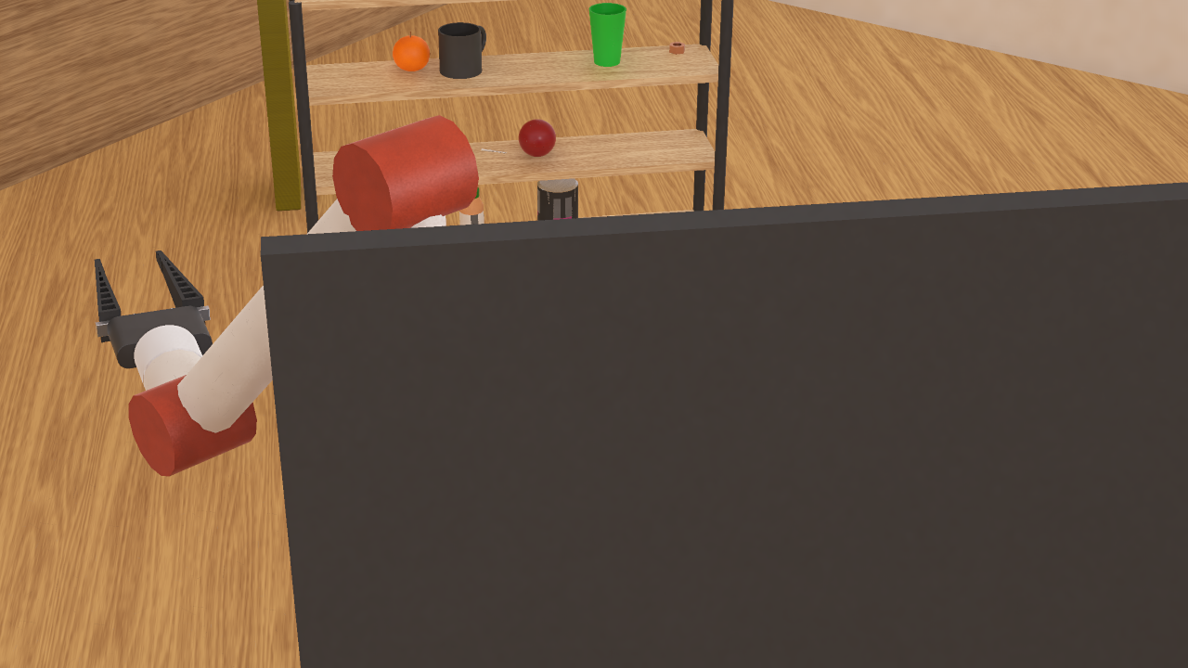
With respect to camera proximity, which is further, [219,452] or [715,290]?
[219,452]

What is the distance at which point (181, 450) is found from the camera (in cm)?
147.6

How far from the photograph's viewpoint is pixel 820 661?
1.026 m

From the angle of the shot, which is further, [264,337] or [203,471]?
[203,471]

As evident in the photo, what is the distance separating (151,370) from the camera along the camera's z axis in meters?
1.549

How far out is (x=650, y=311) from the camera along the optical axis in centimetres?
89.4

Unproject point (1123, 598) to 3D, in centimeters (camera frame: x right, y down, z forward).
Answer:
(31.1, 15.6, 103.7)

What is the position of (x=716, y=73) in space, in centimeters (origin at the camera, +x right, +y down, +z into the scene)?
(21.1, -45.1, 305.9)

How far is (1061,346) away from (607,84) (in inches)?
84.56

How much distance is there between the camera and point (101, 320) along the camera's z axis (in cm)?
163.6

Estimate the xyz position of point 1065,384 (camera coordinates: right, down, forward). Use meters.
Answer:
(0.254, 0.027, 0.954)

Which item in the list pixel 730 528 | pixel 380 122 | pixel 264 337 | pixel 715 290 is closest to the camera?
pixel 715 290

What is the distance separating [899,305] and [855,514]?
13.1 centimetres

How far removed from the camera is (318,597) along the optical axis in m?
0.951

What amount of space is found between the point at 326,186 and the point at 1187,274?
2255 millimetres

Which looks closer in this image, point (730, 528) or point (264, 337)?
point (730, 528)

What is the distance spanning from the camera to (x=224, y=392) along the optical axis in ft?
4.778

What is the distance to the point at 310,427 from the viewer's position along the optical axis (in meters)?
0.898

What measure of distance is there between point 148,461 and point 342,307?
0.712 m

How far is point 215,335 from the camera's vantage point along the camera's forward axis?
142.44 inches

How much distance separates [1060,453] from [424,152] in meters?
0.540

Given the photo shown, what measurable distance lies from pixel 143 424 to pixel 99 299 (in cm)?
20.7

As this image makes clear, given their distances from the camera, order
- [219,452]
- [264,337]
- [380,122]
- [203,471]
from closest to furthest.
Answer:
1. [264,337]
2. [219,452]
3. [203,471]
4. [380,122]
